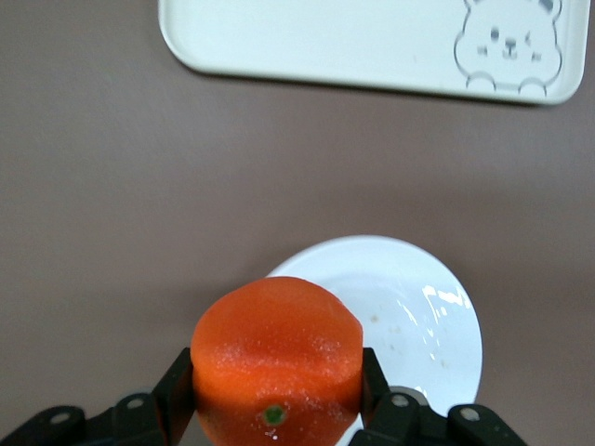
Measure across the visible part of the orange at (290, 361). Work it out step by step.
Real span ≈ 6.5 cm
Opposite edges: (191, 361), (362, 361)
Span in pixels = 362 − 191 = 171 px
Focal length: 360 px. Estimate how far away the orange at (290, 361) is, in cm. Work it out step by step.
Depth = focal length × real span ÷ span in pixels = 360 × 6.5 ÷ 171 = 13.7 cm
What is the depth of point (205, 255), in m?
0.299
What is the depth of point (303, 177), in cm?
31.0
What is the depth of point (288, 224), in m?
0.310
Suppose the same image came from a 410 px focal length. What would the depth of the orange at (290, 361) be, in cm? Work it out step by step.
Depth = focal length × real span ÷ span in pixels = 410 × 6.5 ÷ 171 = 15.6 cm
